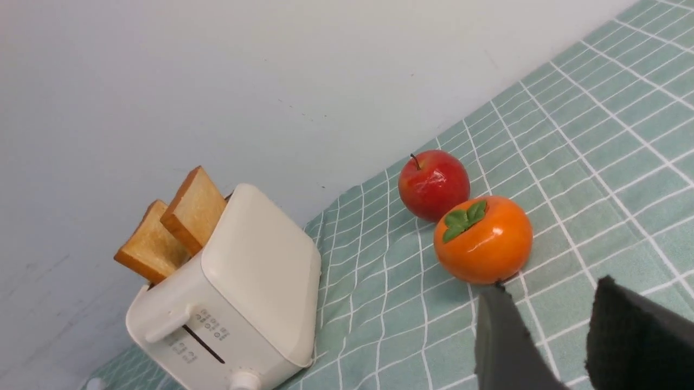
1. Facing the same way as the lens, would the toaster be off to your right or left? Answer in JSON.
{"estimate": "left"}
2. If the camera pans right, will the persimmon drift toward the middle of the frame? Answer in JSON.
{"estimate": "yes"}
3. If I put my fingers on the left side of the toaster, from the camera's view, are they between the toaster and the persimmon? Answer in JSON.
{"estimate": "no"}
